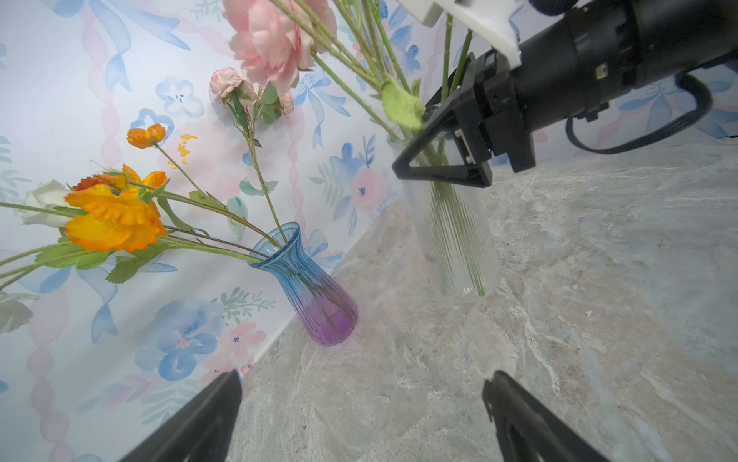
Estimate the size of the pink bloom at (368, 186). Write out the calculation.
Actual size: about 12.5 cm
Opposite edges: (363, 210), (373, 170)
Apparent size = sqrt((373 - 363)^2 + (210 - 170)^2) = 41 px
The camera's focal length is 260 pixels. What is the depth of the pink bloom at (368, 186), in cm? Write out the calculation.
Depth = focal length * actual size / apparent size = 260 * 12.5 / 41 = 79.3 cm
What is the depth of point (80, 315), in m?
0.425
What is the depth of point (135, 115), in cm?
45.5
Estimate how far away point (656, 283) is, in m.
0.320
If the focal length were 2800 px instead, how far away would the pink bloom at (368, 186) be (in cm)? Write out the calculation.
Depth = focal length * actual size / apparent size = 2800 * 12.5 / 41 = 853.7 cm
